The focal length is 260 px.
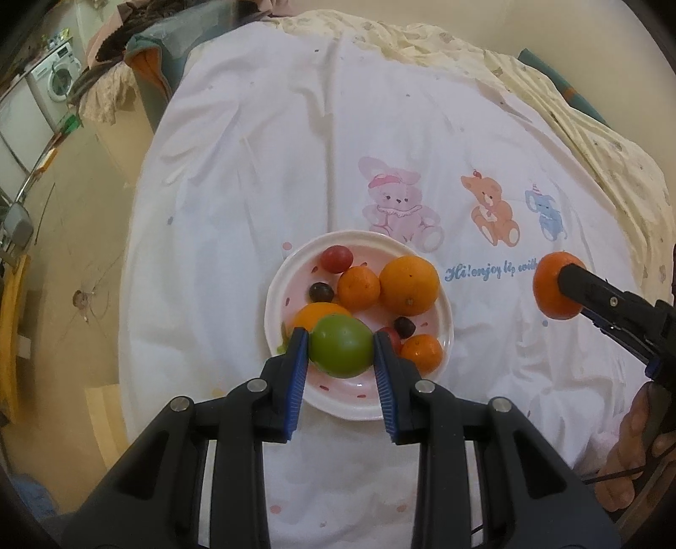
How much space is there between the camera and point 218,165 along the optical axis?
0.294 meters

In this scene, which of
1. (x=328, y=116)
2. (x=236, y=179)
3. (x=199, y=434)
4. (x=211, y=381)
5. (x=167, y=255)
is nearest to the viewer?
(x=199, y=434)

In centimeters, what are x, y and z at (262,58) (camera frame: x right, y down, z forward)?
(-16.5, -45.3, 40.0)

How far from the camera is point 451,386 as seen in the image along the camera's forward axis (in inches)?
9.85

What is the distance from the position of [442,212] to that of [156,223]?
37.0 cm

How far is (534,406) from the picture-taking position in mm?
235

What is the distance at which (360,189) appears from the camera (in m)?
0.334

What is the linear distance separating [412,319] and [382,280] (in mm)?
64

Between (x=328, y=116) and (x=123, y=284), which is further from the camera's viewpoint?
(x=328, y=116)

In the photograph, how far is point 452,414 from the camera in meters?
0.064

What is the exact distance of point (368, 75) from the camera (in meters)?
0.454

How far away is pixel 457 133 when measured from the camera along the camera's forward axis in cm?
42.2

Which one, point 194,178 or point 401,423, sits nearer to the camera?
point 401,423

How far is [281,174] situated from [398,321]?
229 mm

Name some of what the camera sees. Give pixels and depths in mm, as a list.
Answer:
- pink rabbit (395, 203): 335 mm
- white cloth (262, 178): 304 mm
- orange bear (492, 211): 358 mm
- plate (359, 408): 217 mm
- blue elephant (547, 213): 380 mm
- single green fruit (341, 347): 109 mm

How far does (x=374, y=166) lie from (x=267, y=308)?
25.1 centimetres

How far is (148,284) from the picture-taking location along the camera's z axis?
8.60 inches

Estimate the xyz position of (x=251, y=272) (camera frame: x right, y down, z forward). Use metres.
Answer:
(-0.091, 0.001, 0.258)
